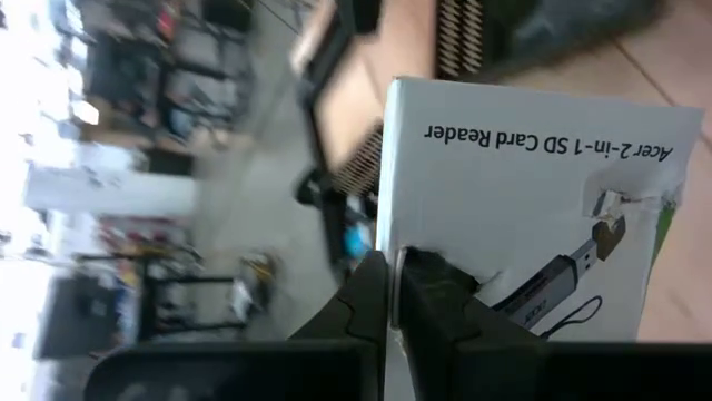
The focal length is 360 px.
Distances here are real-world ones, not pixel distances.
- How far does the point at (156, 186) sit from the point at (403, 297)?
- Around 5.158 m.
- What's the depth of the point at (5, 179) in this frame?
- Around 3.689 m.
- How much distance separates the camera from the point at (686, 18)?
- Around 0.203 m.
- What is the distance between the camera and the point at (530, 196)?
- Around 0.092 m.
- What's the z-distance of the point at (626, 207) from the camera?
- Around 0.095 m.
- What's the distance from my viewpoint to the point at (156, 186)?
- Around 4.545 m.
